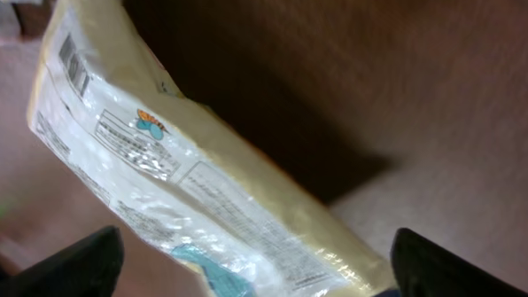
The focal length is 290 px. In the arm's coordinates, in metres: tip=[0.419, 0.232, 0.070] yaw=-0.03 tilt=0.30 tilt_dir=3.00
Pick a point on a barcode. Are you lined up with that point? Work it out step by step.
Barcode: pixel (76, 72)
Where the gripper would land: (280, 184)
Gap right in the picture ≈ -0.088 m
Gap up in the picture ≈ 0.046 m
Picture right, in the arm's axes = (cos(yaw), sin(yaw)) = (cos(-0.03), sin(-0.03)) = (1.000, -0.030)
Picture up, in the arm's axes = (-sin(yaw), cos(yaw)) = (0.030, 1.000)
Move = gap right × picture right + gap up × picture up = -0.088 × (1.000, -0.030) + 0.046 × (0.030, 1.000) = (-0.087, 0.049) m
Goal = tip + move = (0.419, 0.232) + (-0.087, 0.049) = (0.332, 0.281) m
Distance to move = √((-0.087)² + 0.049²) = 0.100 m
Lined up (within 0.02 m)? 0.100 ≥ 0.02, so no
